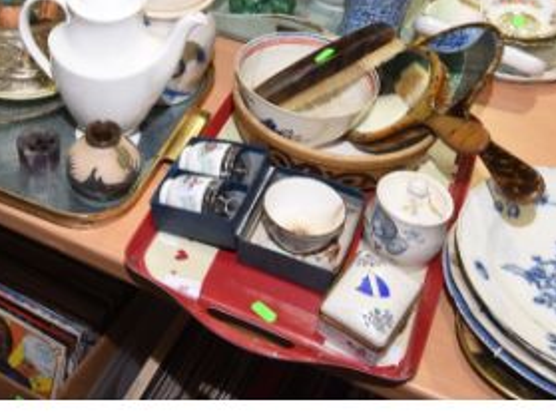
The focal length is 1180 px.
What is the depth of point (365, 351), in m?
1.260
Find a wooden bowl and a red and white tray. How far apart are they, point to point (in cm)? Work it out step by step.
Wooden bowl: at (325, 158), depth ~ 138.7 cm
Red and white tray: at (274, 297), depth ~ 132.4 cm
Offset in the image plane ~ 16.7 cm
Depth offset = 138.7 - 132.4 = 6.3 cm
Straight-line distance = sqrt(offset in the image plane**2 + depth offset**2) = sqrt(16.7**2 + 6.3**2) = 17.8 cm
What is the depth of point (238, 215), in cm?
135.1
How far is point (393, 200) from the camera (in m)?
1.343
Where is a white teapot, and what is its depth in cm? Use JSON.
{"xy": [106, 50], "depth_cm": 139.3}
